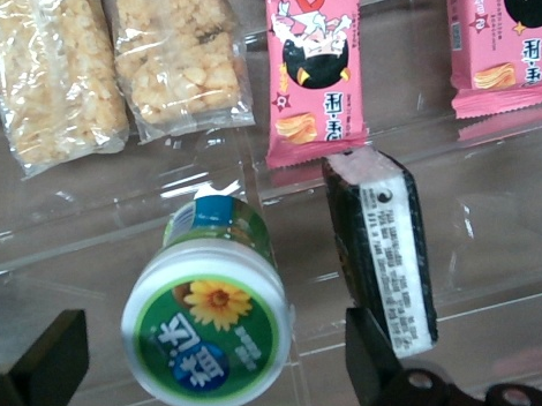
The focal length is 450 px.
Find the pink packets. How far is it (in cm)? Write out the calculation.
Location: (317, 39)
Edge pixels: (269, 51), (358, 44)
Apparent span = sqrt((358 - 269)^2 + (51 - 44)^2) = 89 px
Actual span: about 4.6 cm
Distance = focal length * actual span / apparent span = 450 * 4.6 / 89 = 23.3 cm
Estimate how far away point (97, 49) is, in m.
0.251
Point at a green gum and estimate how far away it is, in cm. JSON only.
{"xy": [206, 321], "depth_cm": 13.7}
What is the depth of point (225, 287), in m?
0.135
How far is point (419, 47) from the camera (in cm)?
29.1
